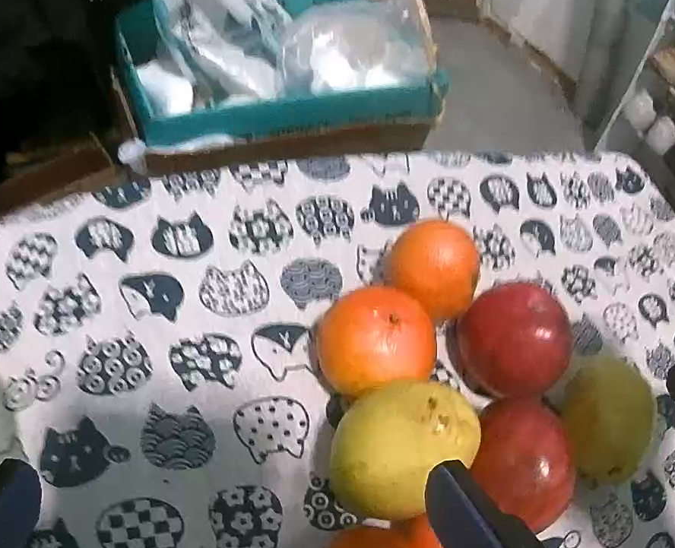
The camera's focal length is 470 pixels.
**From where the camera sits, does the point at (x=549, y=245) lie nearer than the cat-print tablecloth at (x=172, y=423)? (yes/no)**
No

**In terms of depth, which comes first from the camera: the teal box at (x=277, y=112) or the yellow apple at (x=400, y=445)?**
The yellow apple

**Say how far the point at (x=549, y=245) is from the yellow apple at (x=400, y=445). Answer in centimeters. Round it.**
27 cm

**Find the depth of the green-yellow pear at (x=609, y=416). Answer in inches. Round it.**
9 in

